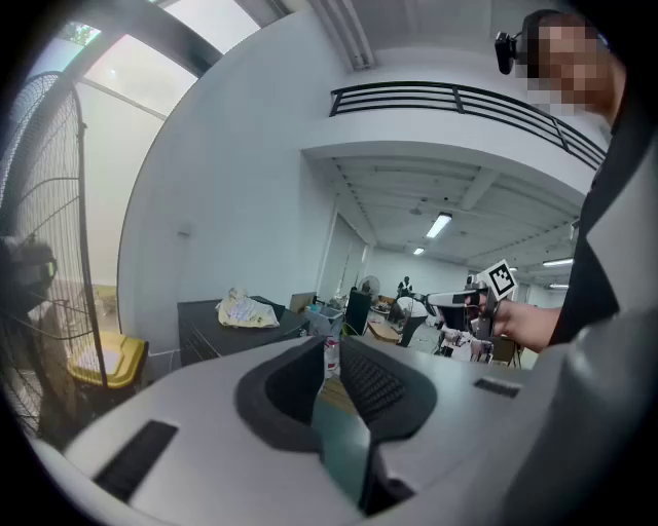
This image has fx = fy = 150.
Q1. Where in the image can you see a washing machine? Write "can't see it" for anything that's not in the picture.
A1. can't see it

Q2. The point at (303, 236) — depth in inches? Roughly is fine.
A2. approximately 77 inches

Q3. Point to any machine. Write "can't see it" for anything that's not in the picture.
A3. (222, 329)

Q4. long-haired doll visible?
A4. no

